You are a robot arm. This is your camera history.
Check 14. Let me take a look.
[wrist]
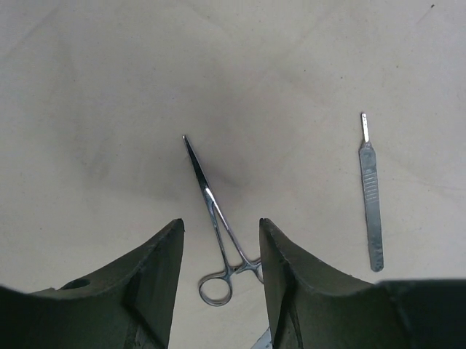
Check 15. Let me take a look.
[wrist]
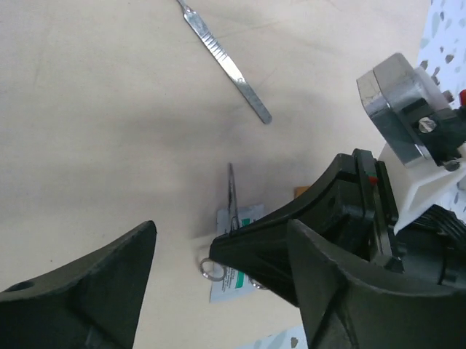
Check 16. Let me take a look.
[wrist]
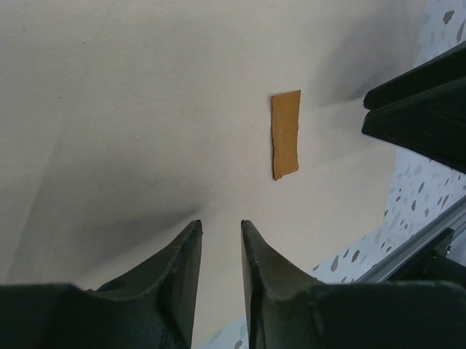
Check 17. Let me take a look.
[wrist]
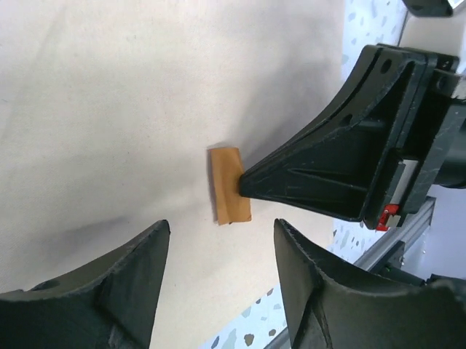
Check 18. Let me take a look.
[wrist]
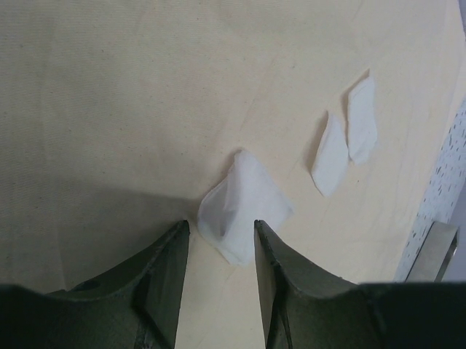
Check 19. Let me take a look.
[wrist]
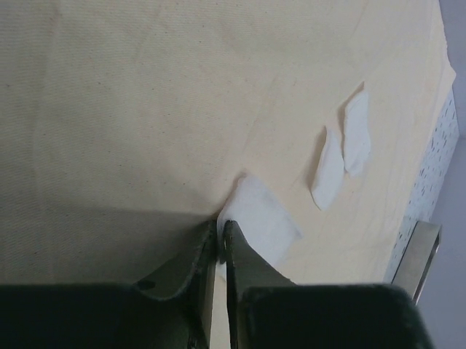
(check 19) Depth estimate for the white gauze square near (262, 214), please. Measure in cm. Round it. 17 cm
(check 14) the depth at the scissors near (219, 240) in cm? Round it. 18 cm
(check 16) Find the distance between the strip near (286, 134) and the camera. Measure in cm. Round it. 18 cm
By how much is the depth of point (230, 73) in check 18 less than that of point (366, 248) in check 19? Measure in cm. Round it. 23 cm
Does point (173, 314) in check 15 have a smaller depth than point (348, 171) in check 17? nope
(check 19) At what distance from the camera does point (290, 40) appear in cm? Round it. 15 cm
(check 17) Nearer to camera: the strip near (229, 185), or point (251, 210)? the strip near (229, 185)
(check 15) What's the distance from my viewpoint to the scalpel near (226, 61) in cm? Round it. 21 cm
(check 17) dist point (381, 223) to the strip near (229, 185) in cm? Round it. 10 cm
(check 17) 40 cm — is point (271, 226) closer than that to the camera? yep
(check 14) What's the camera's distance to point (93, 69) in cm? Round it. 13 cm
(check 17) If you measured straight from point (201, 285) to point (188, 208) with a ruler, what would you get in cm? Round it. 7 cm
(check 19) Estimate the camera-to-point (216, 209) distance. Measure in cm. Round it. 15 cm
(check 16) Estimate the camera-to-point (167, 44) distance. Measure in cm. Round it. 12 cm
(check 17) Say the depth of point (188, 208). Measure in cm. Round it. 19 cm
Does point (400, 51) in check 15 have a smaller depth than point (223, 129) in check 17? nope
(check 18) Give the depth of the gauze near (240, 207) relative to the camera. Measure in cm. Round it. 17 cm
